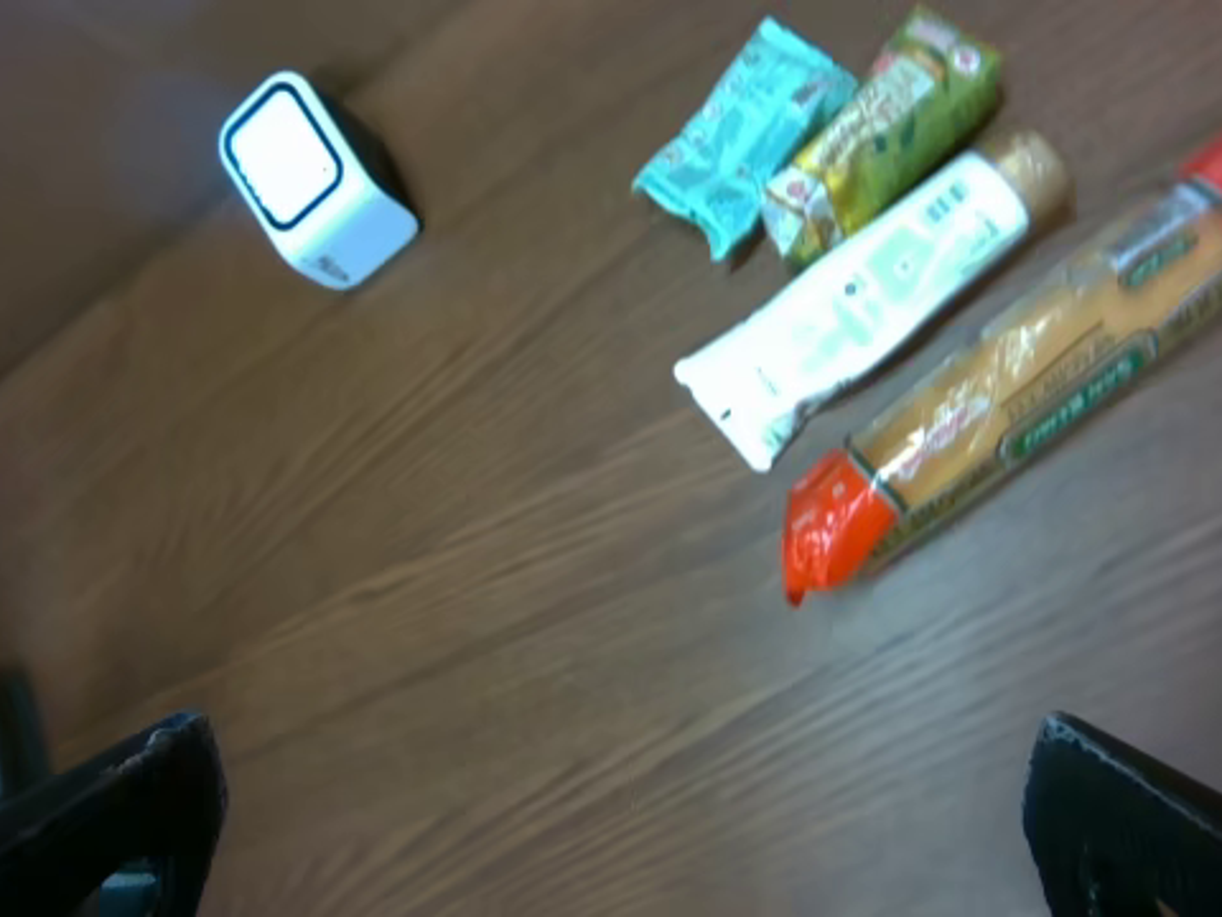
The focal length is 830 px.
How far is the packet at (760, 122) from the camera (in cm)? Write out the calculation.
True size ~ 12.4 cm
Endpoints: (683, 217), (819, 52)
Size in the image = sqrt((819 - 683)**2 + (217 - 52)**2) = 214 px
Distance = focal length * true size / size in the image = 830 * 12.4 / 214 = 48.1 cm
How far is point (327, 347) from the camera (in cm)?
63.3
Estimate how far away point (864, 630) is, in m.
0.431
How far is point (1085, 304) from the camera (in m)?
0.354
